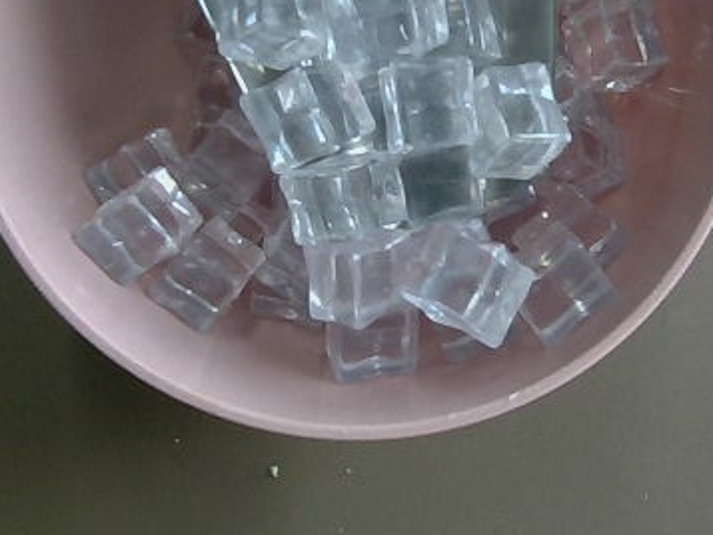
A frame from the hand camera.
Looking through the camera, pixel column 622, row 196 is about 0.275 meters away.
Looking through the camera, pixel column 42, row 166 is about 0.255 meters away.
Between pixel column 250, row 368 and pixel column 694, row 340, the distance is 0.159 meters.
